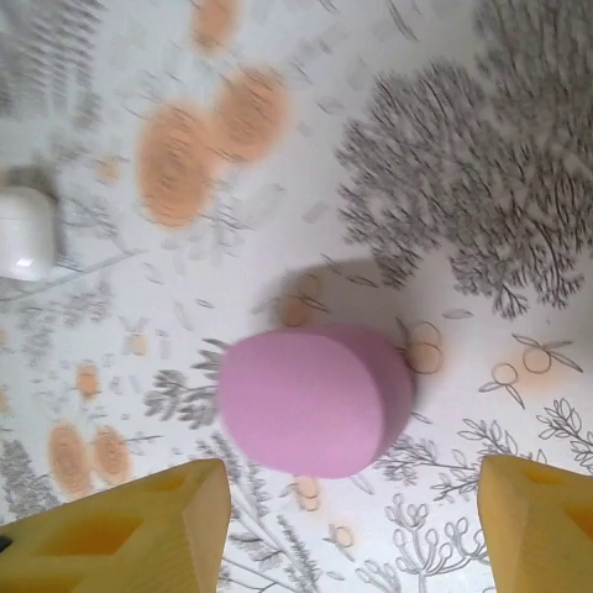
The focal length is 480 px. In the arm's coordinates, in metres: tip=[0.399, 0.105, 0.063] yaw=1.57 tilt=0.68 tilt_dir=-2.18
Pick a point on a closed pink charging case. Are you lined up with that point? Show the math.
Closed pink charging case: at (314, 398)
Going straight down, the gripper lands at: (449, 412)
Gap right in the image ≈ -0.027 m
Gap up in the image ≈ 0.006 m
Image right, in the arm's axes = (cos(yaw), sin(yaw)) = (cos(1.57), sin(1.57)) = (0.001, 1.000)
Image up, in the arm's axes = (-sin(yaw), cos(yaw)) = (-1.000, 0.001)
Move = gap right * image right + gap up * image up = -0.027 * (0.001, 1.000) + 0.006 * (-1.000, 0.001) = (-0.006, -0.027) m
Goal = tip + move = (0.399, 0.105) + (-0.006, -0.027) = (0.393, 0.078) m
Length of the move = sqrt((-0.006)^2 + (-0.027)^2) = 0.028 m
Lined up (within 0.02 m)? 0.028 >= 0.02, so no
